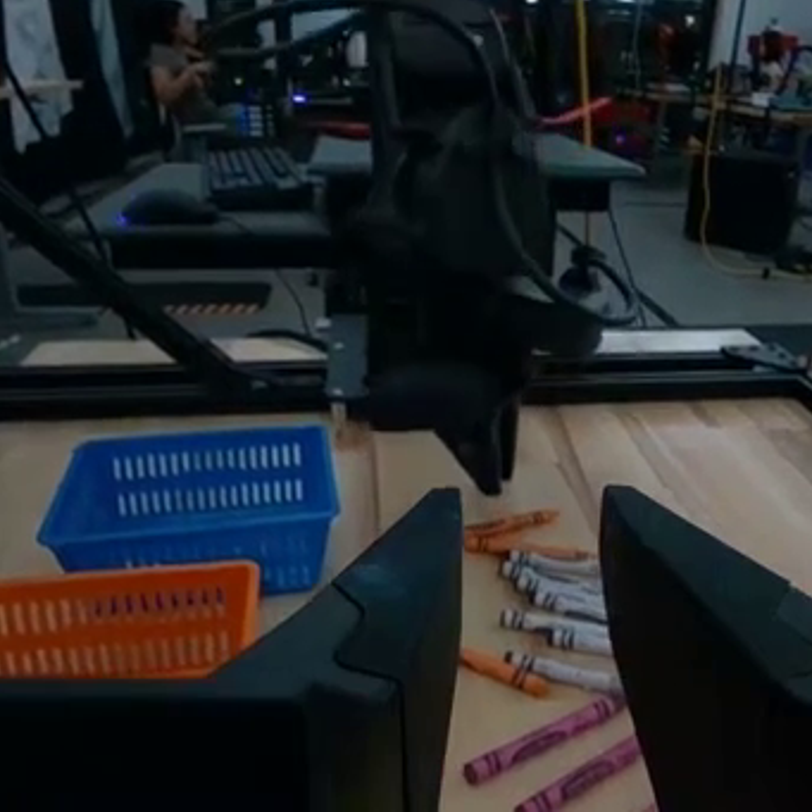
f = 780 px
Question: Someone facing the camera is told to glance toward the orange tray at (151, 622). With 12 o'clock straight ahead, should they glance nearer 9 o'clock or 3 o'clock?
Answer: 3 o'clock

Question: In which direction, left or right, would the orange tray at (151, 622) travel across the frame if it were brought toward the middle?
Answer: right

